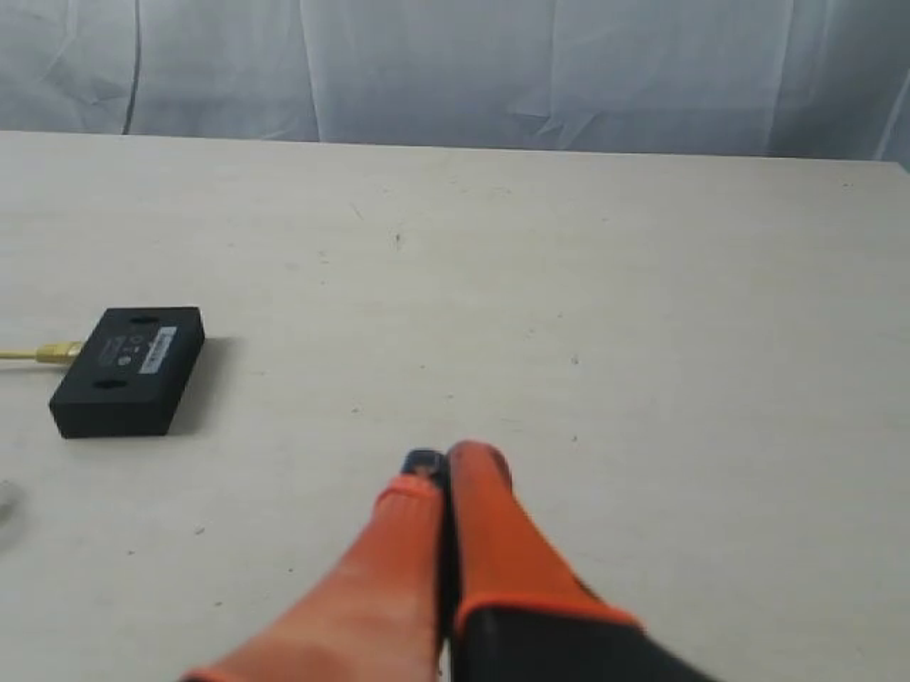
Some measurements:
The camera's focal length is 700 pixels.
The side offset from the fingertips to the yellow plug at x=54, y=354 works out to 217 mm to the left.
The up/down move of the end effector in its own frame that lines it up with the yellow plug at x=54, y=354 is 87 mm down.
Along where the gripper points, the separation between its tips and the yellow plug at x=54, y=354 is 259 mm.
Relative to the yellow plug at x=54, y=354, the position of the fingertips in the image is lower.
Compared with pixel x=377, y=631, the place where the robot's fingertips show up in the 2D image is higher.
